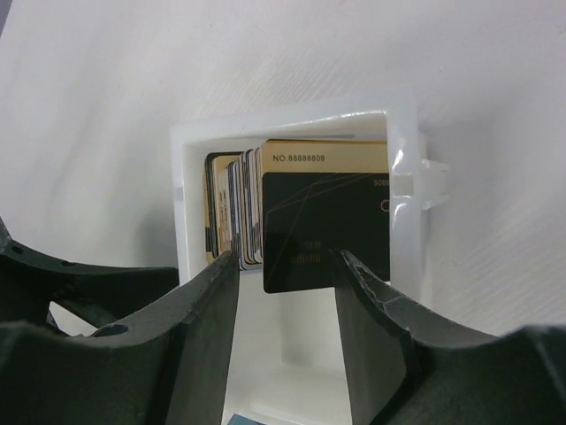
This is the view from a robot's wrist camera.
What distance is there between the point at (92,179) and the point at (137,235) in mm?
about 78 mm
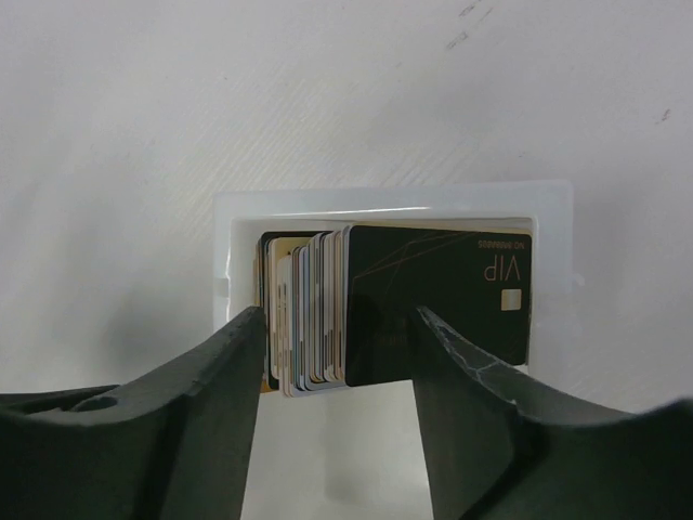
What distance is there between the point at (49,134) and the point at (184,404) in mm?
about 321 mm
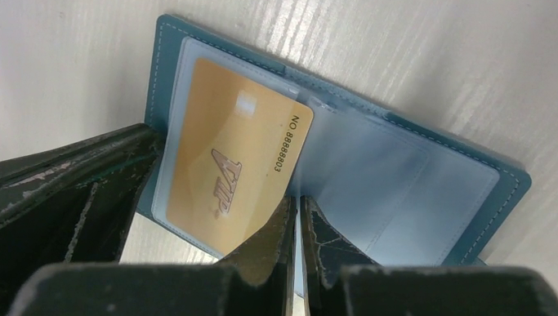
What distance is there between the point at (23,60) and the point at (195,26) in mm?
about 103 mm
